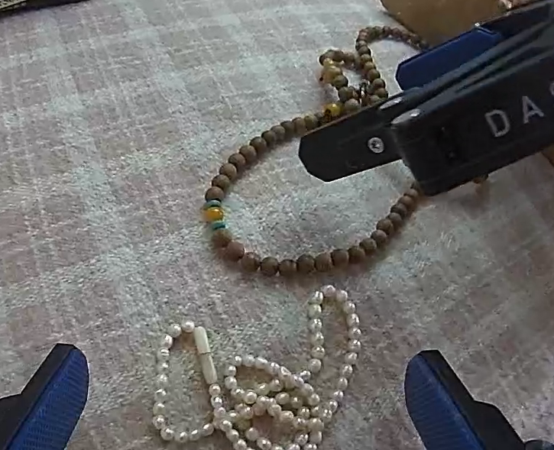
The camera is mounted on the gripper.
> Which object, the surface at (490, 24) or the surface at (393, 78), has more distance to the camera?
the surface at (393, 78)
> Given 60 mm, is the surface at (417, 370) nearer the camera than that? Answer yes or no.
no
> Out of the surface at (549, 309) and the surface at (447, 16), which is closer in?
the surface at (549, 309)
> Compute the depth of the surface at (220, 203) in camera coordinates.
roughly 171 mm
